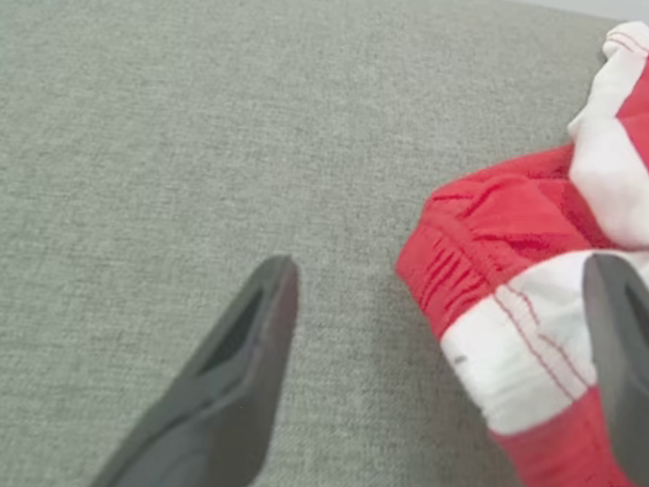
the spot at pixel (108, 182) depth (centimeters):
21.6
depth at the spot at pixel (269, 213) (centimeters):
21.2
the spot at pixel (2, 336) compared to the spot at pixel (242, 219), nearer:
spot at pixel (2, 336)
